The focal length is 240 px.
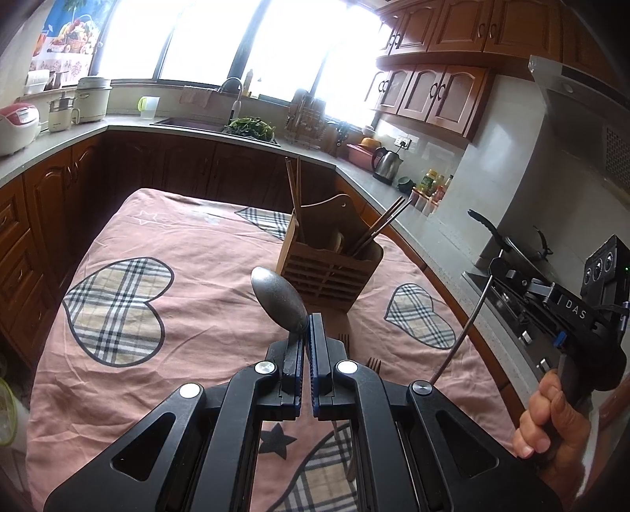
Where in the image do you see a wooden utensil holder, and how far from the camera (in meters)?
(329, 272), 0.378 meters

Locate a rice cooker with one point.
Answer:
(18, 126)

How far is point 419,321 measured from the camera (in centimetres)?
47.9

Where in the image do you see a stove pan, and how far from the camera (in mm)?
(508, 240), 601 mm

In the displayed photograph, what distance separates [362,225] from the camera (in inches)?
15.97

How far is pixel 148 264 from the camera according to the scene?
0.349 metres

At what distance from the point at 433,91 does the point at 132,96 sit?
2083 millimetres

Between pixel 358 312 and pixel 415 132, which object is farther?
pixel 415 132

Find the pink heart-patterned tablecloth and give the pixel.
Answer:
[138,243]

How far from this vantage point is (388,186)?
4.868 feet

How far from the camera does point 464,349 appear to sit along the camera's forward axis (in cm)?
43.4

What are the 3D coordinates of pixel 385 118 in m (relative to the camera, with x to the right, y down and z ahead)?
(0.746, -1.274, 1.857)

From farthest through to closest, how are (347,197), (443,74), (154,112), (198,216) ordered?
(154,112), (443,74), (198,216), (347,197)

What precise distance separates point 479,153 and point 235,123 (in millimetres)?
1420

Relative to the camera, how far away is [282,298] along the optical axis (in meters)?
0.098

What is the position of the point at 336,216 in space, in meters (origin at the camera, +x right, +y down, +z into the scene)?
(0.054, -0.070, 0.392)

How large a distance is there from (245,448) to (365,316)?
1.402 ft

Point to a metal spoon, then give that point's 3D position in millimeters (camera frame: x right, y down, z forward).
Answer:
(279, 297), at (-10, 16, 97)

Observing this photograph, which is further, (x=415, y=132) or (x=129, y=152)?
(x=415, y=132)

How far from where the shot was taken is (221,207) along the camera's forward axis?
0.601 meters

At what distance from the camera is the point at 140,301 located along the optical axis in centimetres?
28.9

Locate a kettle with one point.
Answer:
(388, 163)

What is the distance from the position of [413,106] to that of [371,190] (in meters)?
0.664
